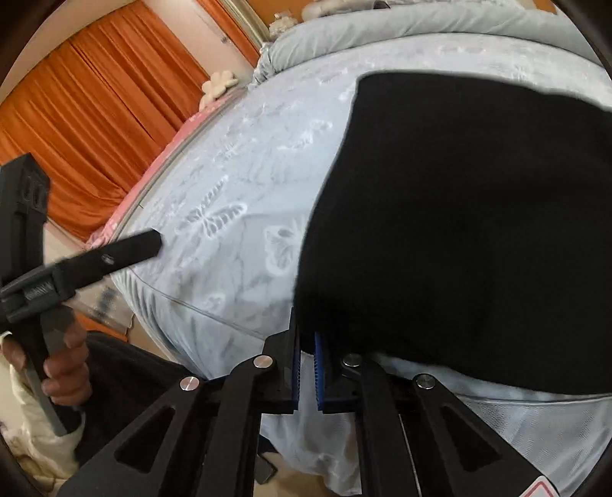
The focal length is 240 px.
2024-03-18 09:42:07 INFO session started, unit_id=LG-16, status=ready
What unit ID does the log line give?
The unit ID is LG-16.
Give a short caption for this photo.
Gripper at black fabric on a bed
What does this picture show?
A black gripper is at the edge of a piece of black fabric lying on a bed with a pale patterned cover, while a hand holds another black gripper device on the left and an orange curtain hangs behind.
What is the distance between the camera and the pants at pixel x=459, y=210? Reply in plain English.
In camera coordinates, the pants at pixel x=459, y=210 has a depth of 9.8 centimetres.
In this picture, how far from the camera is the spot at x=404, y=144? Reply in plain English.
From where the picture was taken, the spot at x=404, y=144 is about 13.1 centimetres away.
